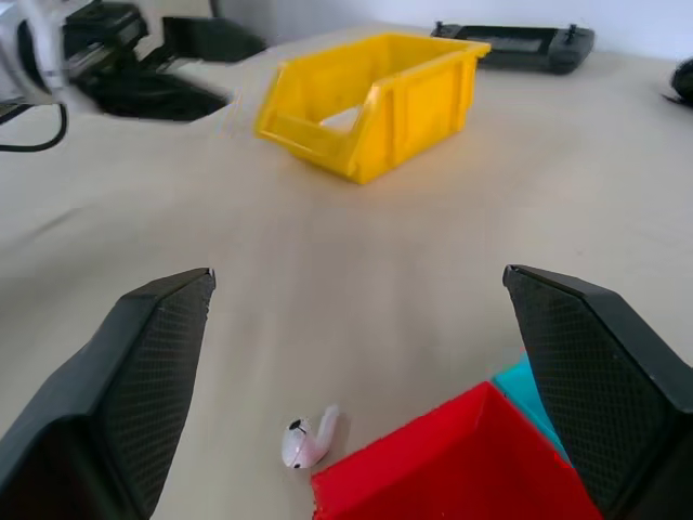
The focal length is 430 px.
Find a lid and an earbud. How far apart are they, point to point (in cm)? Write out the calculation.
Lid: pixel (614, 387), depth: about 6.5 cm
Earbud: pixel (304, 450), depth: about 18.1 cm
Difference across the image: about 8.4 cm
Depth difference = 18.1 - 6.5 = 11.6 cm
Total distance = sqrt(difference across the image^2 + depth difference^2) = sqrt(8.4^2 + 11.6^2) = 14.3 cm
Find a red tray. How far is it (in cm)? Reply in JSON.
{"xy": [470, 460], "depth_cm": 17.4}
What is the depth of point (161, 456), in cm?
7.1
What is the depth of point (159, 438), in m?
0.07
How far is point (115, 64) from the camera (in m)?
0.26
